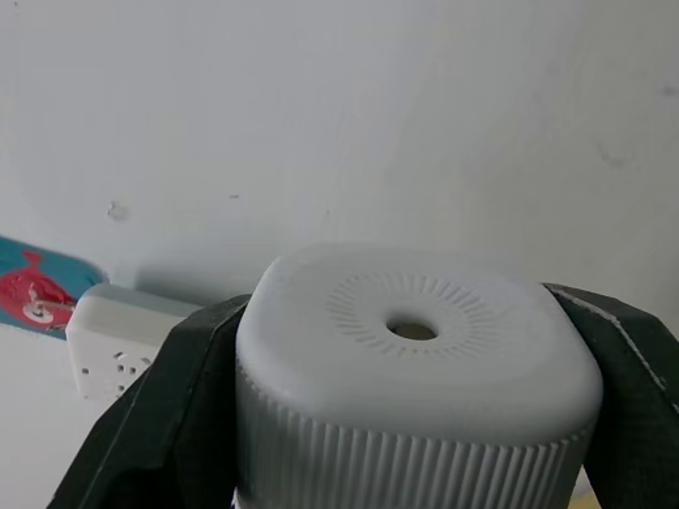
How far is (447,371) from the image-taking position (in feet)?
0.230

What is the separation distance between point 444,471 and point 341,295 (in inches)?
1.36

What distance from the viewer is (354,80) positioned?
0.618 ft

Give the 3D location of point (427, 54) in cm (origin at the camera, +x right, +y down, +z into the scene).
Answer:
(3.1, -7.0, 17.8)

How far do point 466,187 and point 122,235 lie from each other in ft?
0.560

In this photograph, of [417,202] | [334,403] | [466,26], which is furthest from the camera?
[417,202]

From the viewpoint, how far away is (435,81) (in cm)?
18.4

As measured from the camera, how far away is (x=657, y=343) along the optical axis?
69 mm

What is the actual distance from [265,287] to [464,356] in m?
0.036

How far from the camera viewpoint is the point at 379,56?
0.594 ft

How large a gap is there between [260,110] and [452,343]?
5.95 inches

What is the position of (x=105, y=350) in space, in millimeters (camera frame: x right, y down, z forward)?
(-114, 47, 252)

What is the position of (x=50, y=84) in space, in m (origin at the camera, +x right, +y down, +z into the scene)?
(-0.116, -0.068, 0.208)

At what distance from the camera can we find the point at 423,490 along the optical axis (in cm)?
6.4

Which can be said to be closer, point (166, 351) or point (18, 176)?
point (166, 351)

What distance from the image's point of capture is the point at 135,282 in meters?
0.283

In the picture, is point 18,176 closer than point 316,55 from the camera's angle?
No

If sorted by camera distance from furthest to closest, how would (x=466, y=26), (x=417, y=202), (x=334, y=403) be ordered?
(x=417, y=202) > (x=466, y=26) > (x=334, y=403)

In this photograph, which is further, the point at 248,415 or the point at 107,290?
the point at 107,290

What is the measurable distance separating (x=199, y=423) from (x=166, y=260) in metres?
0.216

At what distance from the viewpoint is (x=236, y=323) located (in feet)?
0.273

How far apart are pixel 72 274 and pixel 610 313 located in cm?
27.4

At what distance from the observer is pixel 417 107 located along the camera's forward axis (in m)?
0.192
